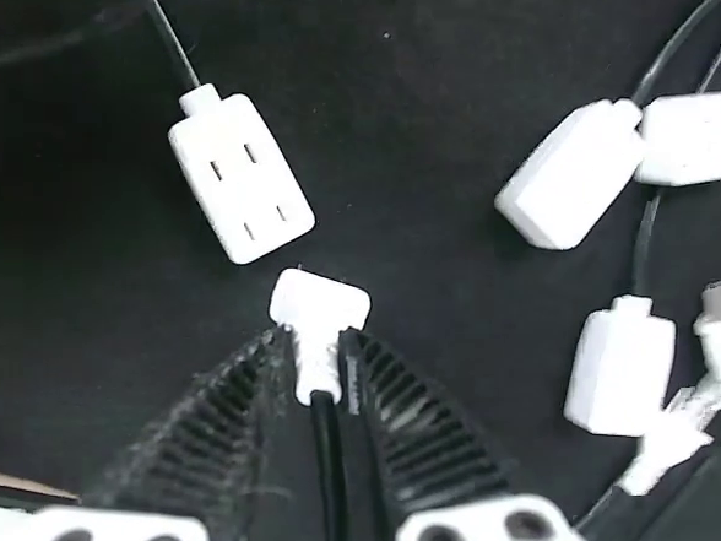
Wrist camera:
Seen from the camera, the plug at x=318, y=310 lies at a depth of 14.0 cm.
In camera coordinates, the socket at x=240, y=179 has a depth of 17.1 cm.
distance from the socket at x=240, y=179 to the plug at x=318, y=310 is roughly 5.6 cm
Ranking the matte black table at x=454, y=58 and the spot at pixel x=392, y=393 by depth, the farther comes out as the matte black table at x=454, y=58.
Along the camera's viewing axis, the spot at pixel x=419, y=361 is 22.1 cm out.
